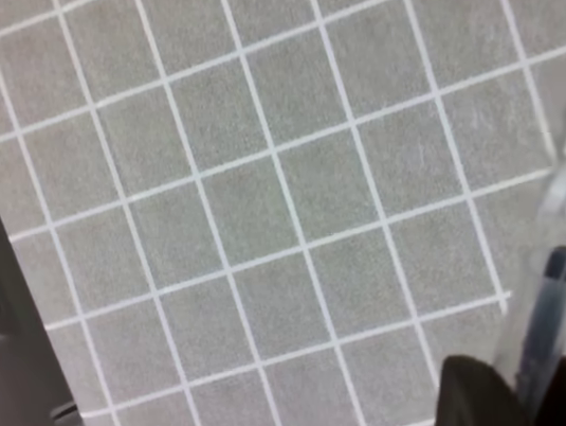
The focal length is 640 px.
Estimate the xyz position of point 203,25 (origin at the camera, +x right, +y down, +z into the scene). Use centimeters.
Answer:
(-3.7, -8.7, 30.2)

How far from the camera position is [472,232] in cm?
29.6

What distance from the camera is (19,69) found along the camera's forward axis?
1.023 feet

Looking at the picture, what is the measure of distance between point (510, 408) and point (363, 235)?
217mm

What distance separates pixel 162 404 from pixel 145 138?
0.430 ft

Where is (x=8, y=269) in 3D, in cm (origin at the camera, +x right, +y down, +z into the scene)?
(-21.9, 4.5, 50.7)

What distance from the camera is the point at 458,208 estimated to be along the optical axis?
0.30 m

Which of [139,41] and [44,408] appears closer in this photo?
[139,41]

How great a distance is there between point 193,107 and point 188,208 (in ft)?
0.16

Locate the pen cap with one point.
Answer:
(549, 306)

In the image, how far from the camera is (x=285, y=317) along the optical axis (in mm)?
307

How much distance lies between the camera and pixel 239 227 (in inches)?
12.05

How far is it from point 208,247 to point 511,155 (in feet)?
0.47

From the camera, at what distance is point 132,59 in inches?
12.05

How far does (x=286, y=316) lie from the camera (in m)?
0.31

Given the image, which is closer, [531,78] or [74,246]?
[531,78]

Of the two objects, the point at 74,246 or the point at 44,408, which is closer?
the point at 74,246

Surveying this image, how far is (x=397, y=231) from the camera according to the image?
0.30 metres
